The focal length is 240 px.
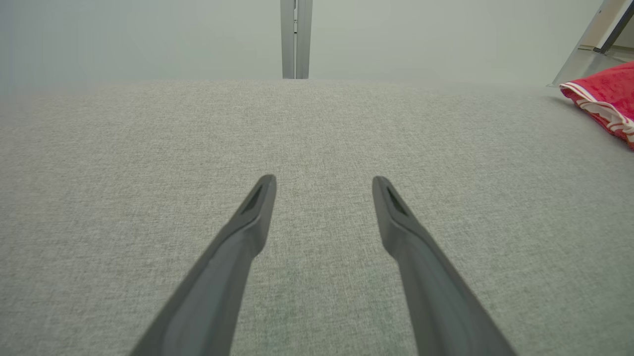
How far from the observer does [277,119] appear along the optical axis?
258 mm

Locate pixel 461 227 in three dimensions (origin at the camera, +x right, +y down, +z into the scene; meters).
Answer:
(0.103, 0.042, 0.170)

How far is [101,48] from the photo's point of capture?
55.1 centimetres

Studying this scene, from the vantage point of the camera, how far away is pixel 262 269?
140mm

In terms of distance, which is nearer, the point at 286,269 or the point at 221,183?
the point at 286,269

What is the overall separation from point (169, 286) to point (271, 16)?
0.63 meters

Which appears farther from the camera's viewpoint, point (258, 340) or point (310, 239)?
point (310, 239)

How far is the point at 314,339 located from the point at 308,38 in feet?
2.20

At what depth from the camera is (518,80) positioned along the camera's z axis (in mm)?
850

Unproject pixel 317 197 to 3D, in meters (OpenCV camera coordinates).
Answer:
(0.000, 0.021, 0.181)

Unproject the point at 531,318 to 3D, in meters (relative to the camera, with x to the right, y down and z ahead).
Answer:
(0.124, 0.087, 0.132)

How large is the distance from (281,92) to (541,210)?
0.29 metres

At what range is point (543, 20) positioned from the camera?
71.8cm

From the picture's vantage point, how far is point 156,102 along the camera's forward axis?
27.6 cm

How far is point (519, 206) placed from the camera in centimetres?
18.9

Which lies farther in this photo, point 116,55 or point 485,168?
point 116,55

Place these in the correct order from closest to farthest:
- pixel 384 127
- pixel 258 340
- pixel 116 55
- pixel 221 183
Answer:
pixel 258 340 → pixel 221 183 → pixel 384 127 → pixel 116 55

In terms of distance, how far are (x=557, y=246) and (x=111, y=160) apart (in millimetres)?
352

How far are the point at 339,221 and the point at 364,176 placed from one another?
0.05 metres

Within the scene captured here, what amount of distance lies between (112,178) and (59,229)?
0.156 feet

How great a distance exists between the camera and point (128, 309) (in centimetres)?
11.9

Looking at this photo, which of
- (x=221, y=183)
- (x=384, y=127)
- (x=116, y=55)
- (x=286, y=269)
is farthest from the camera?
(x=116, y=55)

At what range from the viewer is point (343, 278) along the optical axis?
0.14m
